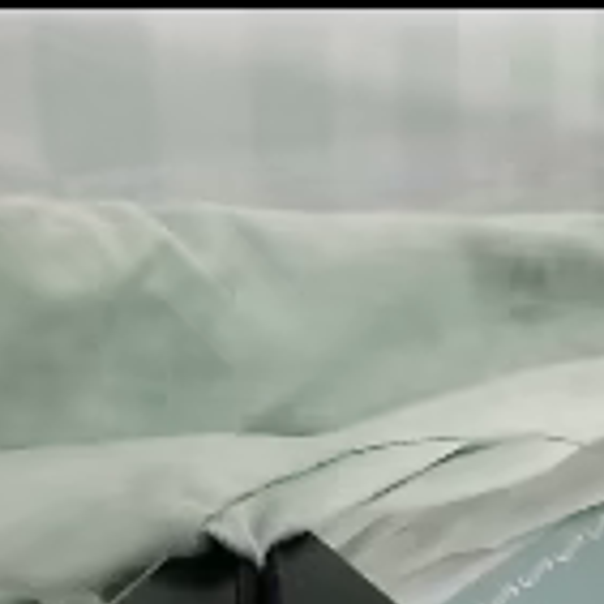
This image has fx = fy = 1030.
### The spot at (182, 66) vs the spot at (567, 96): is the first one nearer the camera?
yes

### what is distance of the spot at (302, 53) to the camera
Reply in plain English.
Measured from the camera, the spot at (302, 53) is 13.2 inches away.

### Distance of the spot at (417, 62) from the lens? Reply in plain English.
From where the picture was taken, the spot at (417, 62) is about 14.9 inches away.

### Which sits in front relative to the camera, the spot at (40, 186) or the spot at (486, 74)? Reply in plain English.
Comparing the spot at (40, 186) with the spot at (486, 74), the nearer to the camera is the spot at (40, 186).

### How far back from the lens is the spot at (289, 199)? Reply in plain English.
Seen from the camera, the spot at (289, 199) lies at a depth of 13.2 inches.

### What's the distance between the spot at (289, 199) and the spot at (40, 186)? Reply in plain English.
The distance separating the spot at (289, 199) and the spot at (40, 186) is roughly 3.7 inches.

